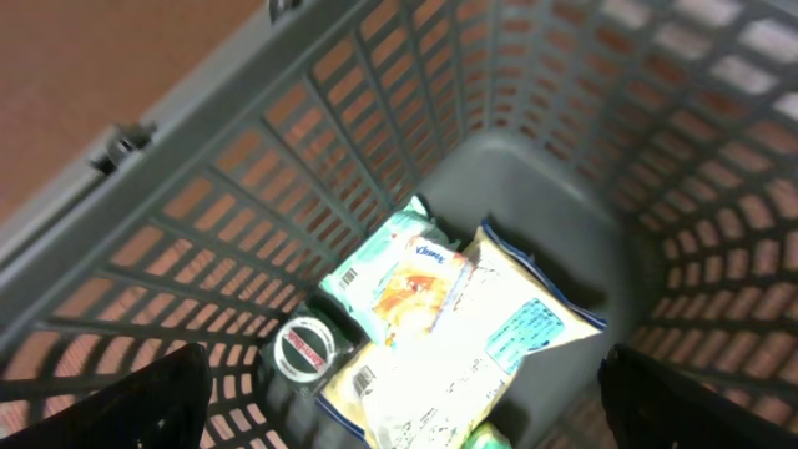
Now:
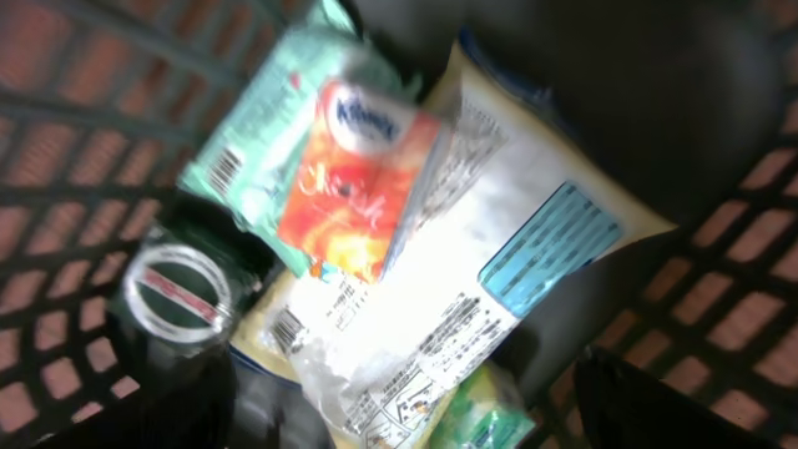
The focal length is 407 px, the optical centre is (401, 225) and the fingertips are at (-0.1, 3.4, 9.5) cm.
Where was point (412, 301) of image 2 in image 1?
[443, 359]
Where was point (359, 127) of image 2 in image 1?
[426, 258]
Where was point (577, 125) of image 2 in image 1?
[550, 276]
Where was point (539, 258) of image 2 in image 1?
[516, 337]
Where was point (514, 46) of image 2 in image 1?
[512, 231]
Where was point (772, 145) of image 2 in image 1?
[663, 294]
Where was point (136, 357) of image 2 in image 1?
[260, 394]
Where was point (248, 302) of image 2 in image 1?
[343, 361]
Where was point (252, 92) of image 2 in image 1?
[370, 241]
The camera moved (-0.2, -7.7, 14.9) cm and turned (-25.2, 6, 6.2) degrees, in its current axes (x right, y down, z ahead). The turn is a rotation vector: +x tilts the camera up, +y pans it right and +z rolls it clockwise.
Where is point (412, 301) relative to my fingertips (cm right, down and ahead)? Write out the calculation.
Same point in image 1: (443, 359)
Lens distortion: small
With the camera's turn undone = (443, 359) rotated by (25.2, -6, -6.2) degrees = (403, 172)
Shift in y = 172 - 301 = -129 px
Pixels from centre = 172 - 225 = -53 px
Depth = (focal length * move down - pixels from centre * move ahead) / shift = (407 * (-7.7) - (-53) * 14.9) / (-129) = (-3133.9 - (-789.7)) / (-129) = -2344.2 / (-129) = 18.2 cm
Right of the camera = (x - centre x) * depth / focal length = (412 - 401) * 18.2 / 407 = 0.5 cm
Down from the camera = (y - centre y) * depth / focal length = (301 - 225) * 18.2 / 407 = 3.4 cm
Offset = (right, down, depth) - fingertips = (0.5, 3.4, 18.2) - (-0.1, 3.4, 9.5) = (0.6, 0.0, 8.7) cm
Between the fingers? no
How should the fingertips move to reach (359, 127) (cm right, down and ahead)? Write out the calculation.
Same point in image 1: (426, 258)
Lens distortion: small
With the camera's turn undone = (426, 258) rotated by (25.2, -6, -6.2) degrees = (376, 72)
Shift in y = 72 - 127 = -55 px
Pixels from centre = 72 - 225 = -153 px
Depth = (focal length * move down - pixels from centre * move ahead) / shift = (407 * (-7.7) - (-153) * 14.9) / (-55) = (-3133.9 - (-2279.7)) / (-55) = -854.2 / (-55) = 15.5 cm
Right of the camera = (x - centre x) * depth / focal length = (359 - 401) * 15.5 / 407 = -1.6 cm
Down from the camera = (y - centre y) * depth / focal length = (127 - 225) * 15.5 / 407 = -3.7 cm
Offset = (right, down, depth) - fingertips = (-1.6, -3.7, 15.5) - (-0.1, 3.4, 9.5) = (-1.5, -7.1, 6.0) cm
Between the fingers? no
